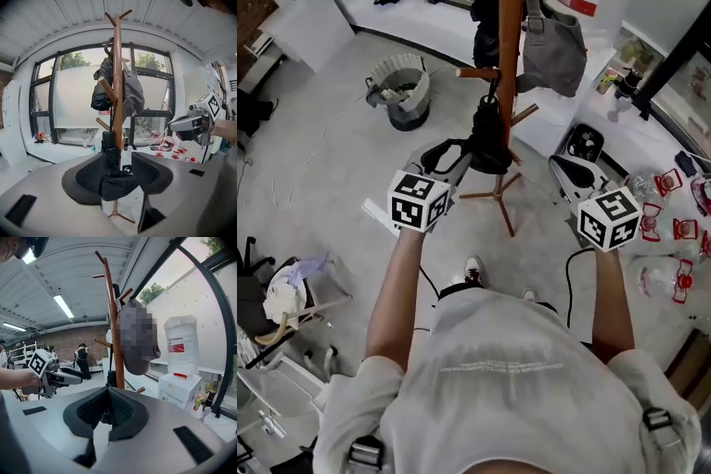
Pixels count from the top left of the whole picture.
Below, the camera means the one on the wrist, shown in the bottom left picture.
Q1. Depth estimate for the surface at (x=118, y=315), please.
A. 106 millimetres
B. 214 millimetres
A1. B

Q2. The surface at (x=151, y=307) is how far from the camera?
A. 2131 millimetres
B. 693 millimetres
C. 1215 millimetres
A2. C

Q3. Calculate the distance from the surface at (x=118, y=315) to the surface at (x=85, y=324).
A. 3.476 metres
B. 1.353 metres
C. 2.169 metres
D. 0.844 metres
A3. A

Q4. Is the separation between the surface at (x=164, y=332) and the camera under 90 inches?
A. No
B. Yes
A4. B

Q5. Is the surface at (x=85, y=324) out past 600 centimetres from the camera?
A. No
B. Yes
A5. A

